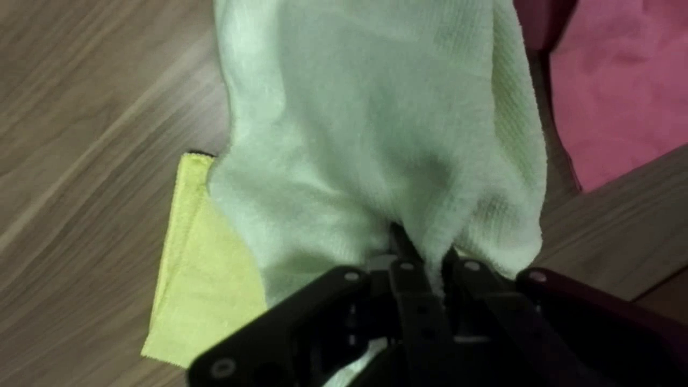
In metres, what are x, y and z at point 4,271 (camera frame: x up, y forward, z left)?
(-0.053, 0.279, 0.241)

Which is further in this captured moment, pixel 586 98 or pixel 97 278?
pixel 97 278

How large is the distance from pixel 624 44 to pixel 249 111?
0.625 ft

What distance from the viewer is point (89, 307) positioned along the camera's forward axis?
0.934 feet

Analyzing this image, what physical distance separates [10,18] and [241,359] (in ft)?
0.853

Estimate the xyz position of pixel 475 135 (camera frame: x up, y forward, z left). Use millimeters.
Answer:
(22, 147, -48)

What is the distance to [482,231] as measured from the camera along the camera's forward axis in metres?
0.156

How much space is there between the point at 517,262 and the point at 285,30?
0.138 meters

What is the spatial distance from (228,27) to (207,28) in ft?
0.186

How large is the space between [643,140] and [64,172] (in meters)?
0.353

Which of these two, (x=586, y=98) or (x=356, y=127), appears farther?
(x=586, y=98)

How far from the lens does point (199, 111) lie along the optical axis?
0.237m

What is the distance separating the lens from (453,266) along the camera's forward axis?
131mm

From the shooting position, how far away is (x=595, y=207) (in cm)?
24.5

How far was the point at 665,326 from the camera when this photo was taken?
0.098 m

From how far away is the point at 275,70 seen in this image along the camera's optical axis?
7.08 inches

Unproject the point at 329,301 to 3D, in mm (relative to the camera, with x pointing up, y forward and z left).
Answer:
(-29, 108, 5)

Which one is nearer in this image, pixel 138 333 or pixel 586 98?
pixel 586 98

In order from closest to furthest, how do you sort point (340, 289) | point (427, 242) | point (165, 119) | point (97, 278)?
point (340, 289) < point (427, 242) < point (165, 119) < point (97, 278)

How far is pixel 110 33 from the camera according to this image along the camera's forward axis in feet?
0.742

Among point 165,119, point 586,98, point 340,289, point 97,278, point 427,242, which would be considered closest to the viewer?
point 340,289

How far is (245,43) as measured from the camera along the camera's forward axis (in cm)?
17.7

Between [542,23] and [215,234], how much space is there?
22.1cm
